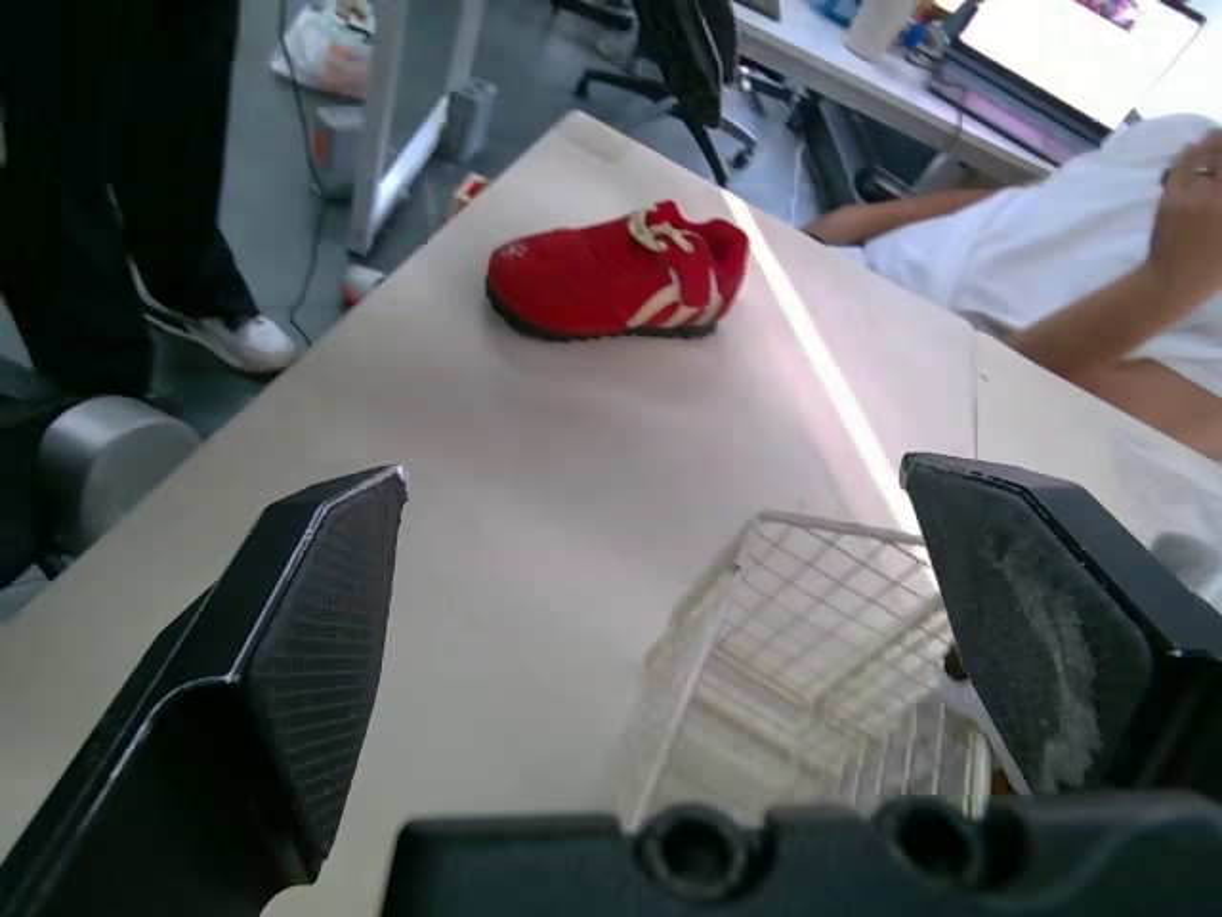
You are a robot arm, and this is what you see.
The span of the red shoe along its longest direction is 15.4 cm.
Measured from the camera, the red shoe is 42.3 cm away.
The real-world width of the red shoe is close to 6.8 cm.
